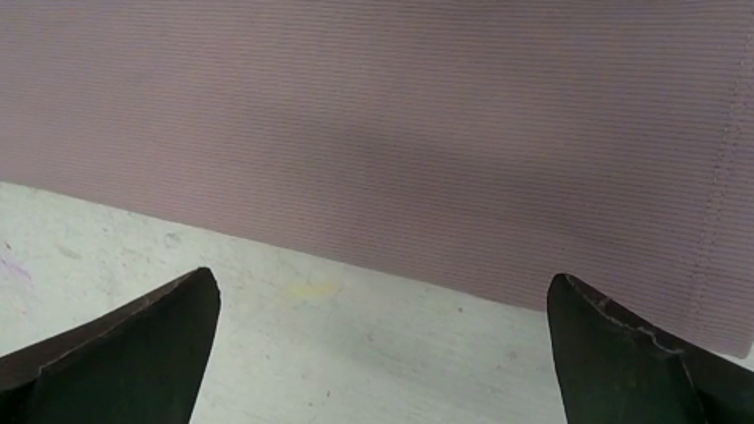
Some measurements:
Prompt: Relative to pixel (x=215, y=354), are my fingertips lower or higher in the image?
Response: In the image, the fingertips appear higher than pixel (x=215, y=354).

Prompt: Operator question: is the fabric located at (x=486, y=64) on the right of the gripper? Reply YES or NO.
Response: YES

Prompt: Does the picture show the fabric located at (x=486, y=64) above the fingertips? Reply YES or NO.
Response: YES.

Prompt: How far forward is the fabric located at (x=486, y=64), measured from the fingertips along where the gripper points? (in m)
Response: 0.076 m from the fingertips.

